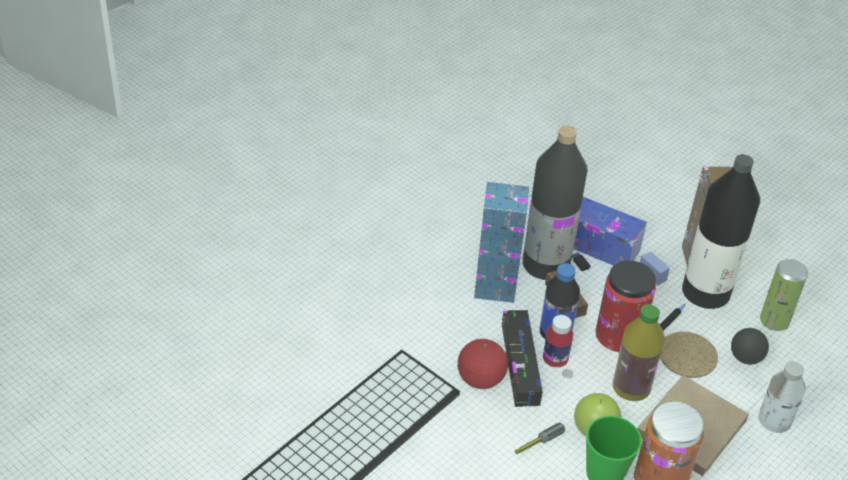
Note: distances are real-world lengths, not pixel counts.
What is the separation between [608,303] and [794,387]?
32.4 cm

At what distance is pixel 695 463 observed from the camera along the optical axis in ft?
6.680

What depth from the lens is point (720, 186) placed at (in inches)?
84.53

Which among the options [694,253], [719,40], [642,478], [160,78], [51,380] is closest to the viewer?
[642,478]

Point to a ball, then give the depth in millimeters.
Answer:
[749,346], 2171 millimeters

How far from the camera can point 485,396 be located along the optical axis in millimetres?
2137

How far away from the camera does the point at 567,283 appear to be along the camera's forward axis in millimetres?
2144

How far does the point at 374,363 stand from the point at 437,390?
12.5 centimetres

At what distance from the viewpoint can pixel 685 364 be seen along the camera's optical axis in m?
2.202

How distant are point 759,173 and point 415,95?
0.713m

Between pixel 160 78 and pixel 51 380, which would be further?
pixel 160 78

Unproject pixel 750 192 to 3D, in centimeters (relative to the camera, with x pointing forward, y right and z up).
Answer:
(213.5, 53.6, 7.8)

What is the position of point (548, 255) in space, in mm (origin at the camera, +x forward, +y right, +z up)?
(2289, 219, -27)

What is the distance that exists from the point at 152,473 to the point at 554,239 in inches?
30.85

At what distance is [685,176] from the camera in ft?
8.381

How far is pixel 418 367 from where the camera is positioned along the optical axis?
2.153 m

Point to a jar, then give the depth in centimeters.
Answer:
(623, 300), 212.6 centimeters

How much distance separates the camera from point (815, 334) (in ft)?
7.451

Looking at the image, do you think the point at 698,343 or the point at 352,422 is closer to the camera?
the point at 352,422
